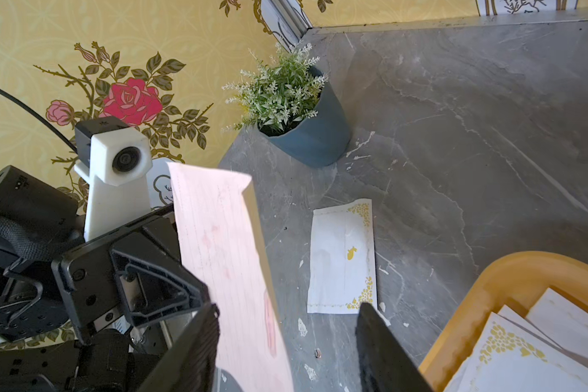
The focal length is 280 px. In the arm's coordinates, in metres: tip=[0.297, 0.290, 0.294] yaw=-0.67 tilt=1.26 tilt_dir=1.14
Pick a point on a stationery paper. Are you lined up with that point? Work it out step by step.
Stationery paper: at (516, 371)
Where the gripper would land if it went straight down: (454, 385)
Error right in the image ≈ 0.052 m
Error up in the image ≈ 0.007 m
Image right, in the arm's axes = (cos(yaw), sin(yaw)) = (cos(-0.67), sin(-0.67)) = (0.784, -0.621)
Image up, in the arm's axes = (-sin(yaw), cos(yaw)) = (0.621, 0.784)
Move = error right × image right + error up × image up = 0.052 × (0.784, -0.621) + 0.007 × (0.621, 0.784) = (0.045, -0.027) m
New position = tip + move = (0.297, 0.290) + (0.045, -0.027) = (0.342, 0.263) m
Distance to move = √(0.045² + (-0.027)²) = 0.052 m
Lined up (within 0.02 m)? 0.052 ≥ 0.02, so no
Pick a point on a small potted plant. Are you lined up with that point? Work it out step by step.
Small potted plant: at (286, 97)
Where the gripper would land if it went straight down: (454, 385)
Error right in the image ≈ -0.079 m
Error up in the image ≈ 0.292 m
Image right, in the arm's axes = (cos(yaw), sin(yaw)) = (cos(-0.67), sin(-0.67)) = (0.784, -0.621)
Image up, in the arm's axes = (-sin(yaw), cos(yaw)) = (0.621, 0.784)
Move = error right × image right + error up × image up = -0.079 × (0.784, -0.621) + 0.292 × (0.621, 0.784) = (0.119, 0.278) m
New position = tip + move = (0.297, 0.290) + (0.119, 0.278) = (0.416, 0.568) m
Distance to move = √(0.119² + 0.278²) = 0.302 m
Lined up (within 0.02 m)? 0.302 ≥ 0.02, so no
